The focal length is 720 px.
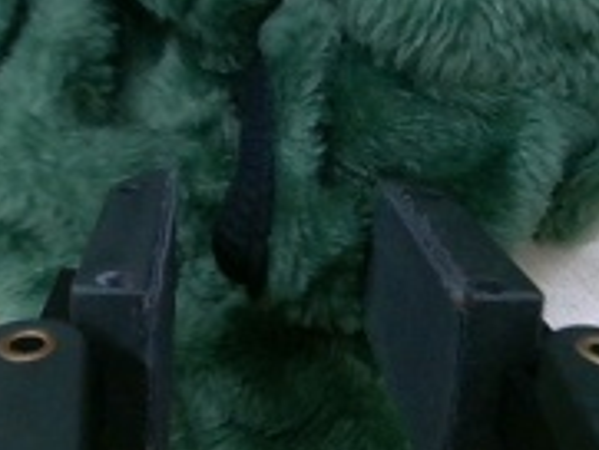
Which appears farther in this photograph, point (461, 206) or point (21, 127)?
point (21, 127)

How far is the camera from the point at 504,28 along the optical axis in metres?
0.102

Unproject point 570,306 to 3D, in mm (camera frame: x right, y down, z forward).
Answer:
(51, 15, 147)

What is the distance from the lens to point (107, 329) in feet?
0.230

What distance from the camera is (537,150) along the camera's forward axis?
11.0 centimetres

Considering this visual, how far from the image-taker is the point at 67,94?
0.419ft

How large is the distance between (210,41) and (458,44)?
0.043 metres

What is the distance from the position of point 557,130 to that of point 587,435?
2.35 inches

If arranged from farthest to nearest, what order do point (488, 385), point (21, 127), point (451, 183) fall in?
point (21, 127) > point (451, 183) > point (488, 385)

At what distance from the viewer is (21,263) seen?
113mm

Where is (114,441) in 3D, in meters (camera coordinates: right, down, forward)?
(-0.019, 0.022, 0.073)

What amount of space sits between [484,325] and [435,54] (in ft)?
0.153

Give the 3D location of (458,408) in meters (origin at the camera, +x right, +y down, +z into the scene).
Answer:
(0.015, 0.018, 0.075)

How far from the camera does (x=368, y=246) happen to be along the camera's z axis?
0.321 ft

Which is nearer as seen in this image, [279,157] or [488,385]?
[488,385]

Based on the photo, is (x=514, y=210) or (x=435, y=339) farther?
(x=514, y=210)

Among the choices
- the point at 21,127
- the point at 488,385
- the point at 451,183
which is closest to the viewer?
the point at 488,385

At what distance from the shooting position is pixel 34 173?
120mm

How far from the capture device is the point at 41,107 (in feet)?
0.413

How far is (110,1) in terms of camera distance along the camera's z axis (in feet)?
0.432

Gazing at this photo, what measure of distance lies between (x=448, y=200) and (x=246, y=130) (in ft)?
0.113
